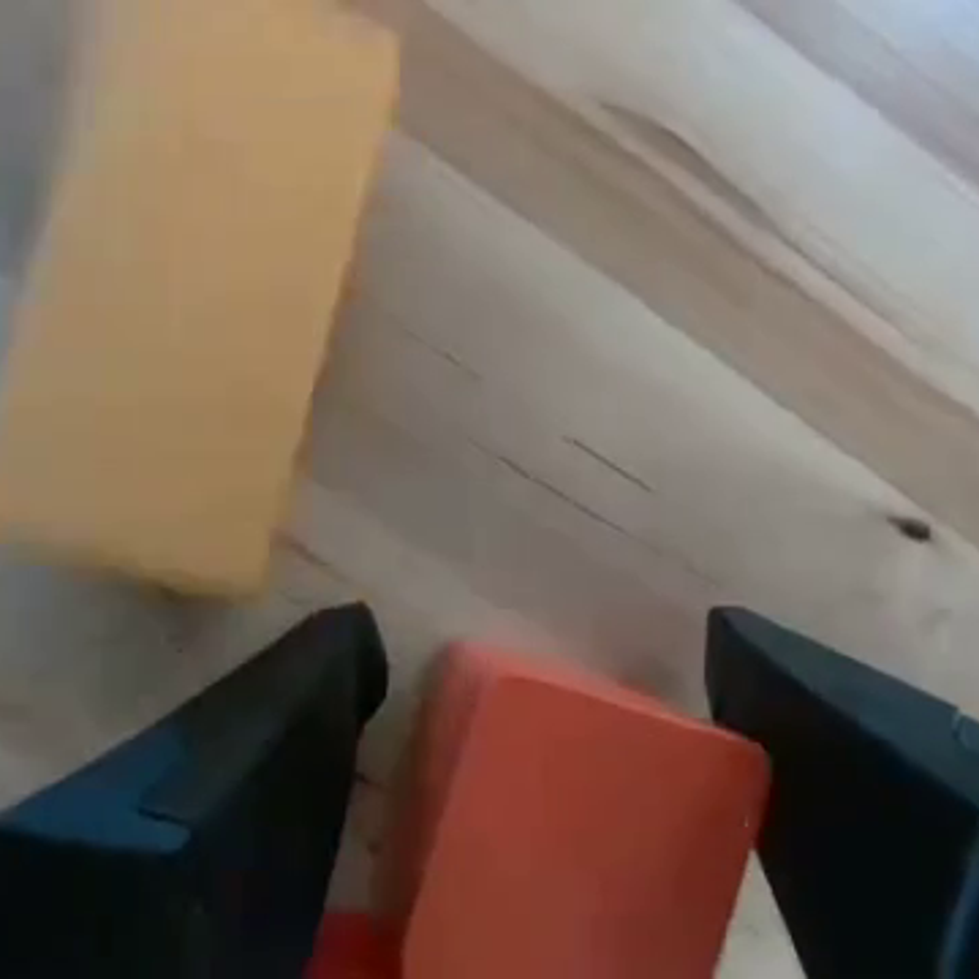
From the fingertips, the distance to the yellow block near x=186, y=300 comes to 0.057 m.
Straight-line range from the fingertips to the red block near x=567, y=814: 0.031 m.
